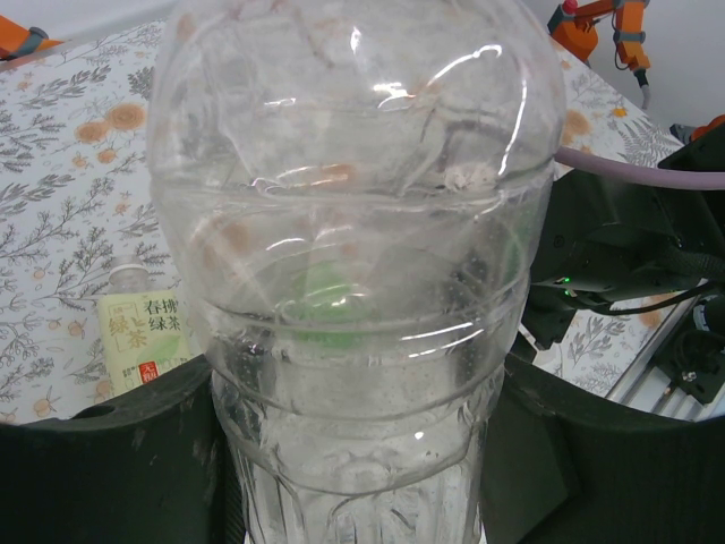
I'd like to know the distance between the yellow-green bottle at x=142, y=331 and point x=215, y=524.
A. 11.5 inches
B. 7.3 inches
A
is the yellow-green bottle at x=142, y=331 further away than 7 inches from cam
A. No
B. Yes
B
What is the depth value of point x=215, y=524?
A. 3.8 inches
B. 7.3 inches
C. 13.9 inches
A
Q: distance between point x=116, y=485 and point x=50, y=168?
A. 157.4 inches
B. 20.2 inches
C. 40.0 inches
D. 79.4 inches
B
Which sits closer to the camera, point x=17, y=367 or point x=116, y=485, in this frame?
A. point x=116, y=485
B. point x=17, y=367
A
How far is point x=50, y=168 from where the picture was taken?
A. 18.1 inches
B. 27.0 inches
C. 40.3 inches
A
Work out how far point x=634, y=213 is from the camera's viewpoint.
A. 29.2 inches
B. 15.7 inches
C. 8.5 inches
C
